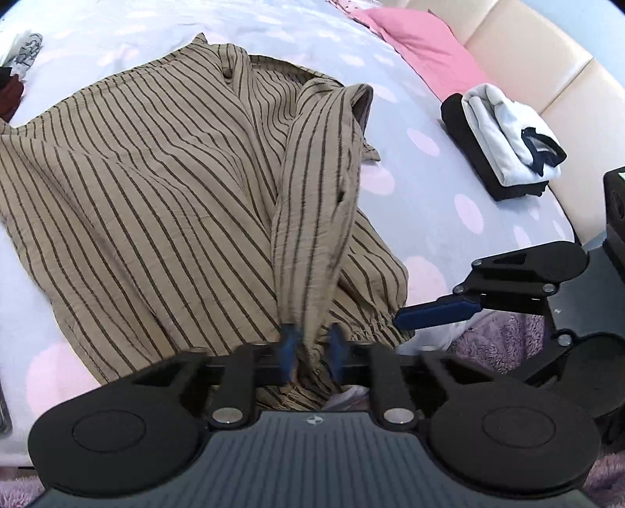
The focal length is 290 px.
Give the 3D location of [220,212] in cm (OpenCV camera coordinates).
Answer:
(-6.9, -3.6, 20.4)

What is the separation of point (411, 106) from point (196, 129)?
0.455 m

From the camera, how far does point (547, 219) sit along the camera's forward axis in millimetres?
570

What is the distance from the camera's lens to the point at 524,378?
0.318 ft

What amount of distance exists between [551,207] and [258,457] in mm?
934

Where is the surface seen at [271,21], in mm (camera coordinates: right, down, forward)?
(-106, -585, 527)

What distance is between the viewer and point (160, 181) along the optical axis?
0.196m

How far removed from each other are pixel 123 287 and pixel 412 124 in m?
0.498

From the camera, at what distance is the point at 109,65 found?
260mm

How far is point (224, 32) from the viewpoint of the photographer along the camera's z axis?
1.350 ft

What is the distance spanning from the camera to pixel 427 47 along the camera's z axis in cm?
74.0

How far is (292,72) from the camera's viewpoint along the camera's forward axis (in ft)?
1.169

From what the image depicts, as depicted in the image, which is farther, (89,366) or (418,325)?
(418,325)

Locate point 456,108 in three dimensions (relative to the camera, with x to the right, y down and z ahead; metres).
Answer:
(0.278, -0.304, 0.470)

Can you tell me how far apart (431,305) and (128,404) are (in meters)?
0.175

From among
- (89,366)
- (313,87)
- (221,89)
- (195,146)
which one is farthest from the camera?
(313,87)

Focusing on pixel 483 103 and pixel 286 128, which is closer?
pixel 286 128

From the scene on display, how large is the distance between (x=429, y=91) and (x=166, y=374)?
0.843m

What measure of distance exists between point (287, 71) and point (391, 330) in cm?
37.1

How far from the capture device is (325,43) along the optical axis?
0.546 metres

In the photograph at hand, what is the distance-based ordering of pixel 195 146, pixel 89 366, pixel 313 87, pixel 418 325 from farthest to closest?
pixel 313 87
pixel 195 146
pixel 418 325
pixel 89 366

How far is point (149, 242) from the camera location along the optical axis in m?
0.162
